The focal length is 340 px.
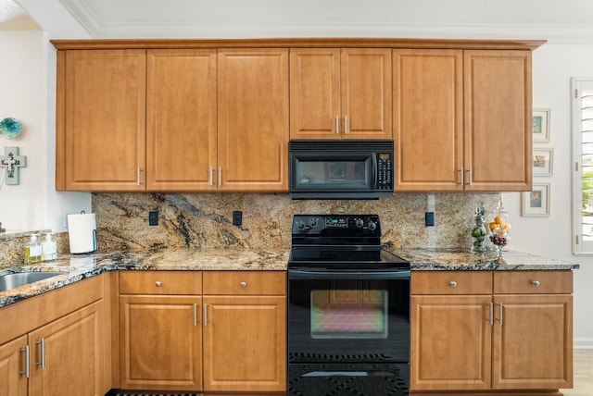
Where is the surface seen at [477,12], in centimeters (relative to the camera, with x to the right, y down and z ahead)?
(140, -144, 262)

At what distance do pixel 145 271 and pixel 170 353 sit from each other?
51 cm

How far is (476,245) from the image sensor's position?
2.54 metres

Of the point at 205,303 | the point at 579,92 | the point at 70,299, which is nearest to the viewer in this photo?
the point at 70,299

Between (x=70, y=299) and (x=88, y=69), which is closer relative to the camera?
(x=70, y=299)

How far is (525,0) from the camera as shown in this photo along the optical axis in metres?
2.48

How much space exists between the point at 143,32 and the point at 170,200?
1.39 metres

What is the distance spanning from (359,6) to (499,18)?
3.77 ft

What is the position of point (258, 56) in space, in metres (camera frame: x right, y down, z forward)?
(-0.26, -0.97, 2.33)

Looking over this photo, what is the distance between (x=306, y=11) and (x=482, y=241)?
2.21m

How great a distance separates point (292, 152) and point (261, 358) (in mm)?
1306

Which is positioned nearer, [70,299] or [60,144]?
[70,299]

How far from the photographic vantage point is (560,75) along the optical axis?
2.82 m

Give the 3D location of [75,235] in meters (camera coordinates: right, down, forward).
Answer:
(-1.50, 0.25, 2.30)

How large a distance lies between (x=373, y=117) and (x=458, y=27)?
1.22 m

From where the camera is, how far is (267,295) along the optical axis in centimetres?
202

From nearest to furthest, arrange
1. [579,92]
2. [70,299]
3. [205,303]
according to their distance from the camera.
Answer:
1. [70,299]
2. [205,303]
3. [579,92]

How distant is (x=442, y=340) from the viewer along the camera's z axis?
2.03 metres

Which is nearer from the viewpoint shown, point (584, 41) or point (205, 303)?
point (205, 303)

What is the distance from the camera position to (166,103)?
7.66ft

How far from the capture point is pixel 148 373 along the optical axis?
2.03 metres

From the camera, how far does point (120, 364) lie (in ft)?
6.66

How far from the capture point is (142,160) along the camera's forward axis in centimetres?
234
